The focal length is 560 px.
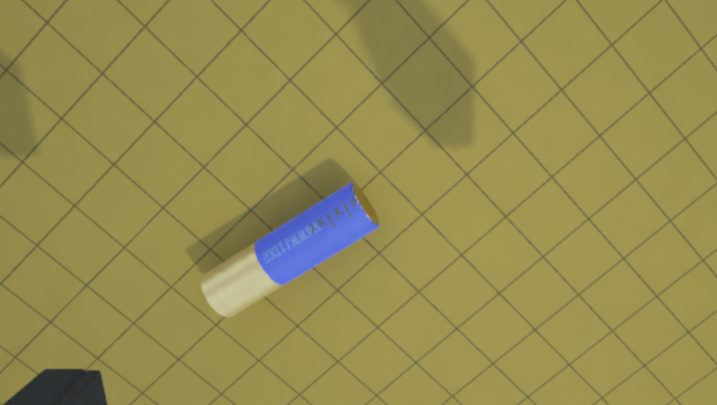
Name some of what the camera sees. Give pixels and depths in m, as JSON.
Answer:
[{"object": "battery", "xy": [289, 250], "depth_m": 0.151}]

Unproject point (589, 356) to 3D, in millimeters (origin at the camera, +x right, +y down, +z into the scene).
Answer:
(73, 48, 170)

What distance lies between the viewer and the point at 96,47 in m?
0.15

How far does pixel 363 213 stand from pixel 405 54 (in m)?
0.04

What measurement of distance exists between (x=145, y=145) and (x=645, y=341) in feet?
0.52

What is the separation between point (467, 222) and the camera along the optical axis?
160 millimetres

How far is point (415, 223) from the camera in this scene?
162 millimetres

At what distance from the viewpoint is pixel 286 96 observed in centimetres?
15.4

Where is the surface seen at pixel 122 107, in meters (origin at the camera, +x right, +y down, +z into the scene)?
(-0.062, -0.025, 0.158)

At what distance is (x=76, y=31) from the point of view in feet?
0.50

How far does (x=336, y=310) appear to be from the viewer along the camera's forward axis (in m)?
0.17

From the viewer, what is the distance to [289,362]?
177 millimetres

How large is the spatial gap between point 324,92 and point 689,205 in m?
0.11

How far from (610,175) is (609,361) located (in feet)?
0.20

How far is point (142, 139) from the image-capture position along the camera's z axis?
160mm
